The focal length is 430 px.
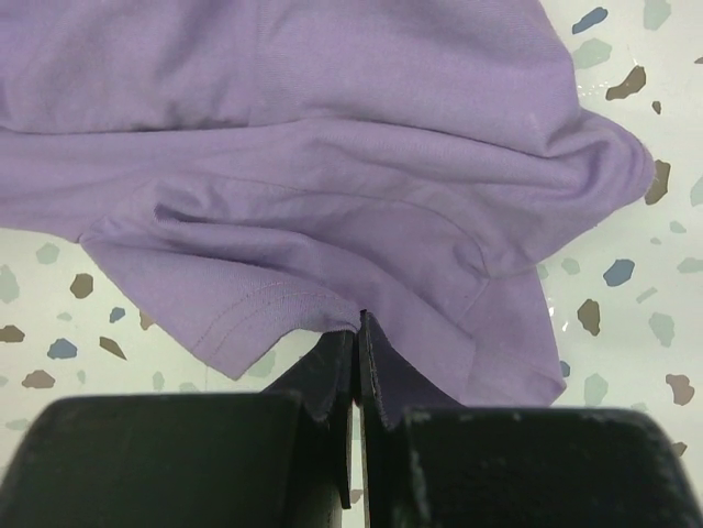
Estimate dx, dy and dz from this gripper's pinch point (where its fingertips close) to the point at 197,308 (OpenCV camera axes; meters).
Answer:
(-0.063, -0.003, 0.021)

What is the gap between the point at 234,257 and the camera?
0.182 metres

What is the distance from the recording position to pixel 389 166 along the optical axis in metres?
0.175

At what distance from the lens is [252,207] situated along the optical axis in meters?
0.184

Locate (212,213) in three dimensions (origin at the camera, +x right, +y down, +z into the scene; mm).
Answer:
(-62, -24, 182)

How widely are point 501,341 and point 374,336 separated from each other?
121 mm

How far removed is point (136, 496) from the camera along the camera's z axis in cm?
2.9

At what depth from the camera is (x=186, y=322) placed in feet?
0.558

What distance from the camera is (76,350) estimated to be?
24.4 cm

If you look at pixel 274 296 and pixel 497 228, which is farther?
pixel 497 228

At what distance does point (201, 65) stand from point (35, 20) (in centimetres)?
7.1

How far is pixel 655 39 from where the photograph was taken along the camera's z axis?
0.191 meters

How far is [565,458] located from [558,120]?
0.146m

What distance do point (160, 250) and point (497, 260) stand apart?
0.484ft

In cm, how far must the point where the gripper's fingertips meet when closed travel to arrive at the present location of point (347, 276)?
4.1

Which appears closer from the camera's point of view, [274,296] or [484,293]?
[274,296]

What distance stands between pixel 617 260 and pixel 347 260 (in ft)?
0.443

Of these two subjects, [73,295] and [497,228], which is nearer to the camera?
[497,228]

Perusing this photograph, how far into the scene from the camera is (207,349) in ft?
0.554

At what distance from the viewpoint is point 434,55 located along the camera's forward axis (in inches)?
6.09

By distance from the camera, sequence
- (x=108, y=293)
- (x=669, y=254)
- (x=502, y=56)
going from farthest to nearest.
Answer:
1. (x=108, y=293)
2. (x=669, y=254)
3. (x=502, y=56)

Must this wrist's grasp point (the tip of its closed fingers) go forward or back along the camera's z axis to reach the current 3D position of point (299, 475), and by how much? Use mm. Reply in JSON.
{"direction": "back", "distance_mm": 109}

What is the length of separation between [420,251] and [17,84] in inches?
7.46

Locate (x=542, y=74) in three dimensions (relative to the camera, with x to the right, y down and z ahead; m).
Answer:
(0.064, -0.069, 0.150)

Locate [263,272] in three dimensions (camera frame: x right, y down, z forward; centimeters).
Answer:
(-3.9, 0.1, 17.3)

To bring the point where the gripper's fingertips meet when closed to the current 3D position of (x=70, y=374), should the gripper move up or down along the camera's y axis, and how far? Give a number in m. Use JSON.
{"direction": "down", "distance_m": 0.042}

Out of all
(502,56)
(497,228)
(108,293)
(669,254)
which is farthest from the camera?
(108,293)
